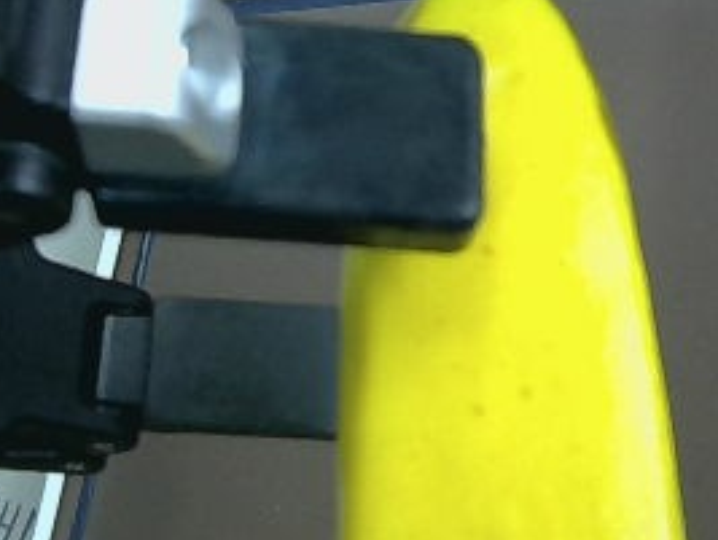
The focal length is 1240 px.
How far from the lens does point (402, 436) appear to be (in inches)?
5.32

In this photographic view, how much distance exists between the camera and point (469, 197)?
0.136 meters

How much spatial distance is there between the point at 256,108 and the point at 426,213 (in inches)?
0.90

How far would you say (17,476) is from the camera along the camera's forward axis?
0.648 metres

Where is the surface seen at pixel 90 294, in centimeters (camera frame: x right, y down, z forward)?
(-4.9, 0.4, 23.0)

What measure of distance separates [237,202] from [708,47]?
0.337 meters

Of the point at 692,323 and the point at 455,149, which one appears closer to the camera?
the point at 455,149

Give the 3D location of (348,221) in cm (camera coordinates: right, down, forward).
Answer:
(-0.1, -0.5, 13.6)

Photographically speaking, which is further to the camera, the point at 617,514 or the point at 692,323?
the point at 692,323

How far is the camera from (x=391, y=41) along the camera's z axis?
0.458 feet

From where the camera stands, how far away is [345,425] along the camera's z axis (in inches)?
5.56

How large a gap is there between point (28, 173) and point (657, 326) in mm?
327

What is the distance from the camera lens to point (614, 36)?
464 millimetres

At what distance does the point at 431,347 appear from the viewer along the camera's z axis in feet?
0.451

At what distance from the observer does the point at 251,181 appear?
13.8 centimetres

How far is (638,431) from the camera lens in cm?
13.1

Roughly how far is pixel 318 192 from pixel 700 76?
1.081ft

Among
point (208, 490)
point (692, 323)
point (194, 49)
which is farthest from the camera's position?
point (208, 490)

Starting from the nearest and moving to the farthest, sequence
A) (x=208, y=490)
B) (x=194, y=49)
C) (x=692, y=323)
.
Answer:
(x=194, y=49) < (x=692, y=323) < (x=208, y=490)

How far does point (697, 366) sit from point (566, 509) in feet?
0.977

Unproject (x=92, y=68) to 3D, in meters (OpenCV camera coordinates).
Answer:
(-0.027, -0.020, 0.125)
